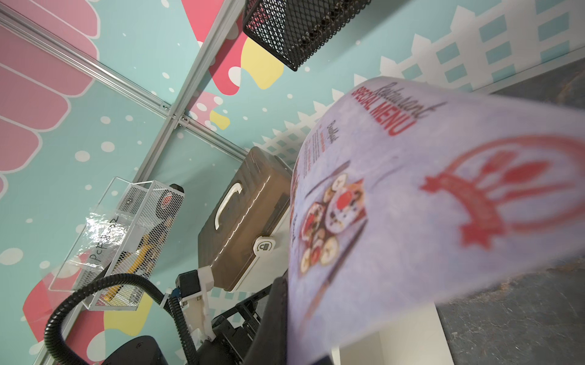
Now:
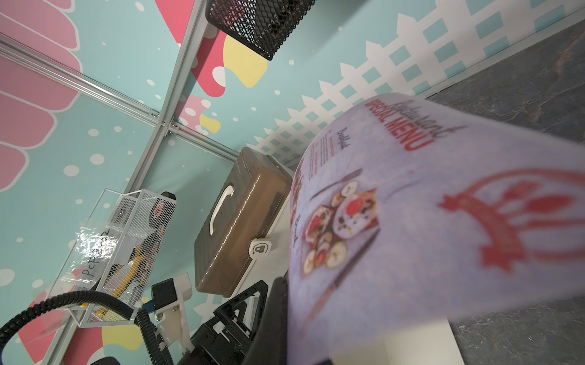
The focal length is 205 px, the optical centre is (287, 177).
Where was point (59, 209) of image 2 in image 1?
[69, 193]
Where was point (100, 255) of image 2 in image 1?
[107, 241]
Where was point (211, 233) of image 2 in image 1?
[217, 227]
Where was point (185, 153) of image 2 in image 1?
[192, 146]
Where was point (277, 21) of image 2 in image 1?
[308, 38]
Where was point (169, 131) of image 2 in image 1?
[179, 124]
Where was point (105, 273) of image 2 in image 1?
[115, 260]
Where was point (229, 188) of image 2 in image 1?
[237, 185]
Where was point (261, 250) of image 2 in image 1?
[265, 248]
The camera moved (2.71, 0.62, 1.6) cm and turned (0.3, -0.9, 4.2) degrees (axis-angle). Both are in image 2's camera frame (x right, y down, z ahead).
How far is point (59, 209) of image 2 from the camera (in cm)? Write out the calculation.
Same point in image 1: (69, 193)
Lens distortion: small
Corrected for the turn = (69, 193) rotated by (-0.3, 0.9, -4.2) degrees = (77, 209)
Disparity in x = 77 - 59 = 18 px
Pixels from centre = 77 - 287 = -210 px
Depth = (focal length * move right - pixels from centre * move ahead) / disparity = (205 * 2.71 - (-210) * 1.6) / 18 = (555.55 - (-336)) / 18 = 891.55 / 18 = 49.5 cm
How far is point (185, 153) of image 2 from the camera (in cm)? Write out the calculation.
Same point in image 1: (192, 146)
Lens distortion: small
Corrected for the turn = (192, 146) rotated by (-0.3, 0.9, -4.2) degrees = (194, 154)
Disparity in x = 194 - 185 = 9 px, too small to triangulate
Depth ≈ 70.5 cm
